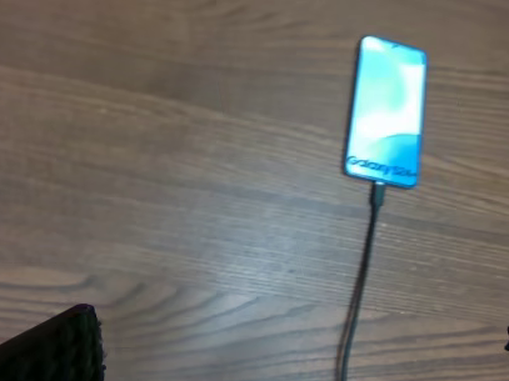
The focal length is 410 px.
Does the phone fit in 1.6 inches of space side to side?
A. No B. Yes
A. No
